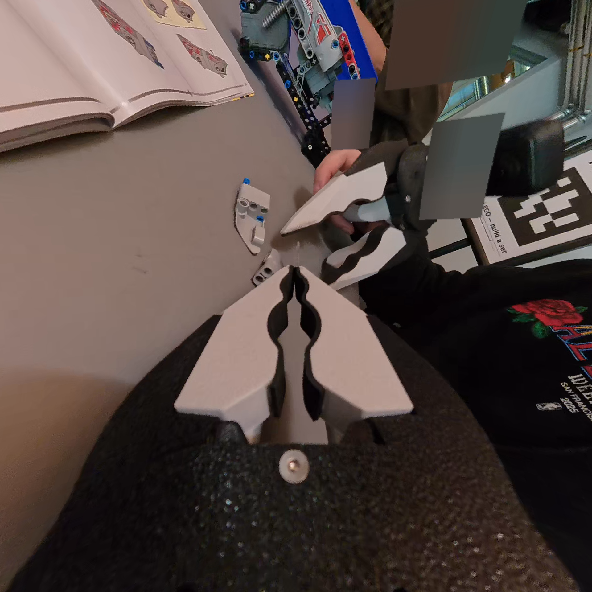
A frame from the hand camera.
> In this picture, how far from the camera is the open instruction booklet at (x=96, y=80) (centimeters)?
approximately 11.0 cm
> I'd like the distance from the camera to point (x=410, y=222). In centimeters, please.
approximately 22.3 cm
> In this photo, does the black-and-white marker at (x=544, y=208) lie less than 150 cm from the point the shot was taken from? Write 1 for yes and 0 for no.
1
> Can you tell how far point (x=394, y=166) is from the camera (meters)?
approximately 0.207 m
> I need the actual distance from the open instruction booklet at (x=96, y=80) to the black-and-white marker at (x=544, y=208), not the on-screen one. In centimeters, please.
approximately 87.3 cm
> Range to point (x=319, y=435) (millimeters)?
approximately 172 mm
